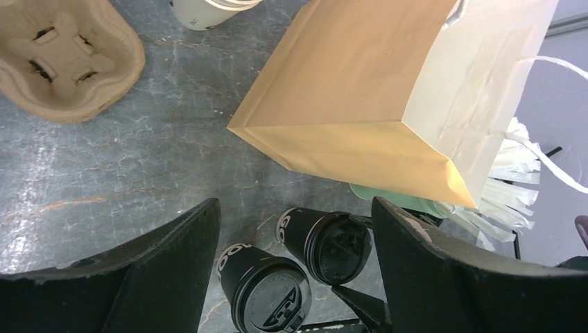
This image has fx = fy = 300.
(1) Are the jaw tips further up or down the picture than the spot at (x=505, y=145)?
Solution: Down
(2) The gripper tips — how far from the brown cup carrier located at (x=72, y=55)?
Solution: 26.5 cm
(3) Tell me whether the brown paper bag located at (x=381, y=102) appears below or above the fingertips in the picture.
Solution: Above
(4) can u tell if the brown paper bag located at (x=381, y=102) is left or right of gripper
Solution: Right
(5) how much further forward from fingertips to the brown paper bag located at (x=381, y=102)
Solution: 6.2 cm
